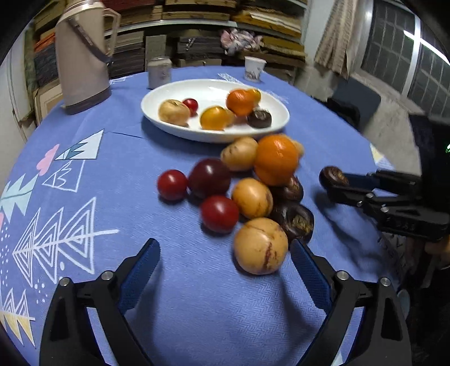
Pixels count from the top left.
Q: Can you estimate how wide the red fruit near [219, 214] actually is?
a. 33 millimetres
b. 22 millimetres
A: a.
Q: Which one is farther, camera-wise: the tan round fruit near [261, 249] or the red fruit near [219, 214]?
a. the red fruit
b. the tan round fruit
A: a.
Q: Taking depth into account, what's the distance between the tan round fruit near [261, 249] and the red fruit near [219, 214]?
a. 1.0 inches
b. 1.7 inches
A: b.
